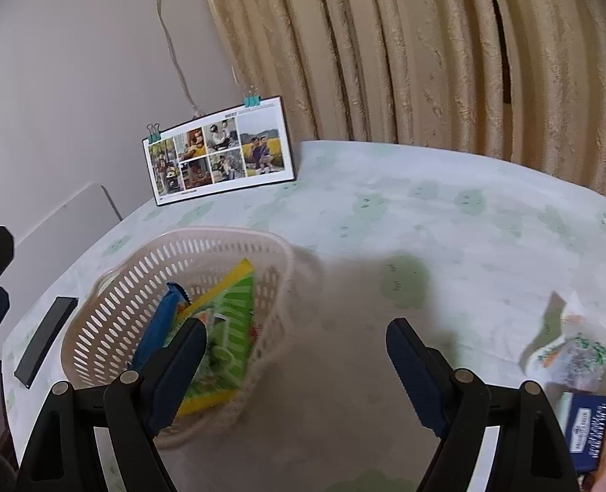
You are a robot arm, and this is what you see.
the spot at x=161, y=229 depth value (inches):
15
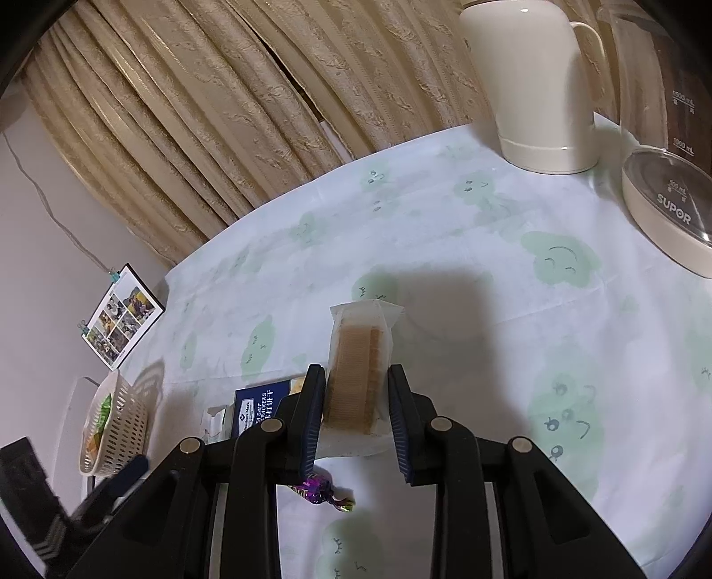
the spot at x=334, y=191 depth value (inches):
15
